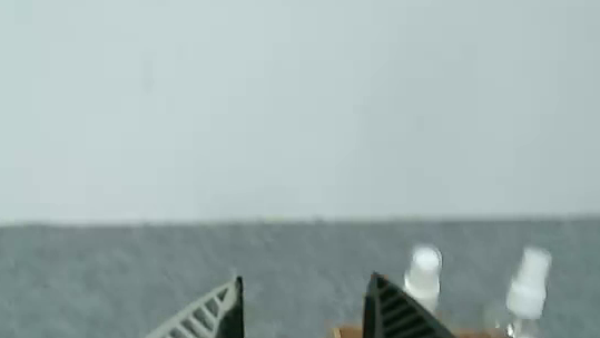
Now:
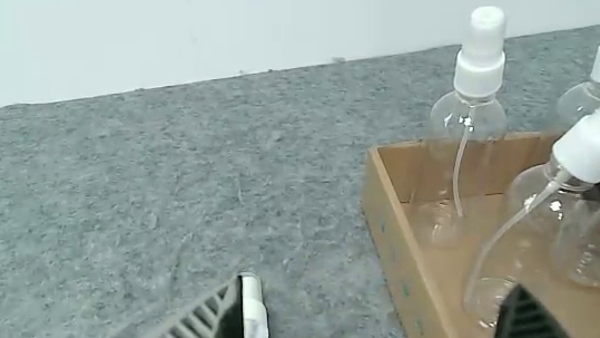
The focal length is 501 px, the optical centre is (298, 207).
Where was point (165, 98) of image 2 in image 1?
[166, 236]
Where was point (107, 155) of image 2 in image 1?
[110, 287]
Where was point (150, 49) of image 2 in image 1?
[162, 195]
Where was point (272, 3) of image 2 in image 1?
[270, 172]
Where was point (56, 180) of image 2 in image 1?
[63, 306]
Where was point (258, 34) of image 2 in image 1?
[255, 193]
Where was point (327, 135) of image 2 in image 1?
[301, 293]
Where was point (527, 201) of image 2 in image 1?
out of view
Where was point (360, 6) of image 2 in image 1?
[341, 182]
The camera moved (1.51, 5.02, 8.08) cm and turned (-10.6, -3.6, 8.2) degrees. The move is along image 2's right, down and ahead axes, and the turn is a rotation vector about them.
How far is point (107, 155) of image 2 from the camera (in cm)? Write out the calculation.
Same point in image 1: (110, 287)
Lens distortion: small
With the camera's turn undone = (110, 287) rotated by (10.6, 3.6, -8.2) degrees = (154, 216)
Disparity in y = 216 − 155 = 61 px
Pixels from centre = 216 − 207 = 9 px
Depth = (focal length × move down − pixels from centre × move ahead) / disparity = (501 × 5.02 − 9 × 8.08) / 61 = (2515.02 − 72.72) / 61 = 2442.3 / 61 = 40.0 cm
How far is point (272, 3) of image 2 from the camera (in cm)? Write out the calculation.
Same point in image 1: (270, 172)
Lens distortion: small
With the camera's turn undone = (270, 172) rotated by (10.6, 3.6, -8.2) degrees = (290, 79)
Disparity in y = 79 − 3 = 76 px
Pixels from centre = 79 − 207 = -128 px
Depth = (focal length × move down − pixels from centre × move ahead) / disparity = (501 × 5.02 − (-128) × 8.08) / 76 = (2515.02 − (-1034.24)) / 76 = 3549.26 / 76 = 46.7 cm
